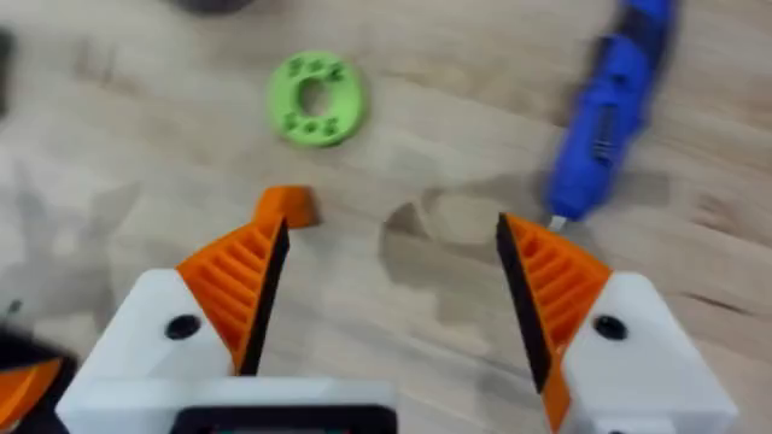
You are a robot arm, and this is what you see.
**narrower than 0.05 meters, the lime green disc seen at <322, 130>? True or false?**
False.

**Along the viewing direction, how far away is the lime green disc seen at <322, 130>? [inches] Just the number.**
15.8

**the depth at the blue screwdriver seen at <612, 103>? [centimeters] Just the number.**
34.8

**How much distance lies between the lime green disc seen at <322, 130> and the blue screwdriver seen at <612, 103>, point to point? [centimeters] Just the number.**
24.3

